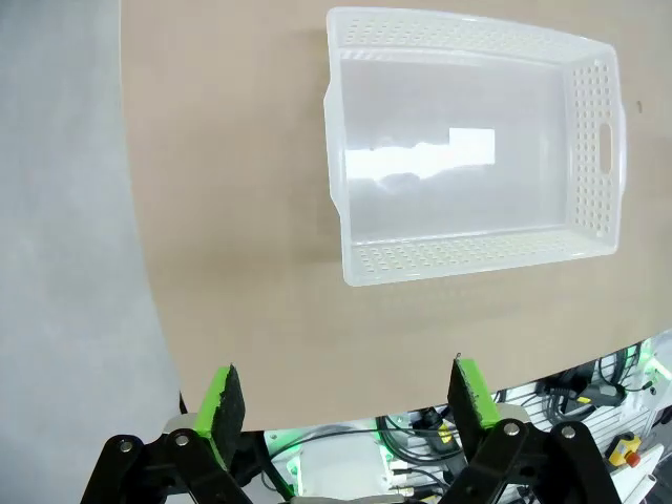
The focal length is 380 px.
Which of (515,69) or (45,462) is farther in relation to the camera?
(45,462)

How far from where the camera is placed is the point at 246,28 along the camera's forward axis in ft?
0.97

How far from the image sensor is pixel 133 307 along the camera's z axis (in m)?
1.14

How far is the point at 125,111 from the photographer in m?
0.30

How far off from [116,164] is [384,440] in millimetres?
1054

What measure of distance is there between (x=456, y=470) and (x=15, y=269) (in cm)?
151.9

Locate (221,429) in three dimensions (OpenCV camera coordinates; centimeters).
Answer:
(-3.5, 5.2, 10.3)

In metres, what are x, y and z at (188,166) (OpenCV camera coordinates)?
(-0.137, -0.085, 0.328)

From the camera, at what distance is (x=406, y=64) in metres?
0.32

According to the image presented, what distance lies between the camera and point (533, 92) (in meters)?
0.34

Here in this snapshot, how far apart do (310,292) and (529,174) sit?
264 mm

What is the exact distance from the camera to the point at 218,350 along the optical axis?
383mm

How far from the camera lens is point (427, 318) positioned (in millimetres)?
398

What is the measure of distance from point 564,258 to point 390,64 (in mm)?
245

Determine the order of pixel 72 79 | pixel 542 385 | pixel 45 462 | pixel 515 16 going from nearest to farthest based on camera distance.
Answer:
pixel 515 16
pixel 542 385
pixel 72 79
pixel 45 462

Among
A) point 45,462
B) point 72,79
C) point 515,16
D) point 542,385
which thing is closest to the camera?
point 515,16

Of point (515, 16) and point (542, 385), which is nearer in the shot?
point (515, 16)

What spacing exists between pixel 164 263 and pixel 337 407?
251 millimetres

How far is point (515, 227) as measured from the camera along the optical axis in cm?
38.0

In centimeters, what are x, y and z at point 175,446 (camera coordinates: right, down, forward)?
(-4.2, 4.9, 8.5)

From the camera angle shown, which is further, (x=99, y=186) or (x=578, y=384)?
(x=99, y=186)

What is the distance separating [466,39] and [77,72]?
1.20 meters

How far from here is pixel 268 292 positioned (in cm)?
37.1
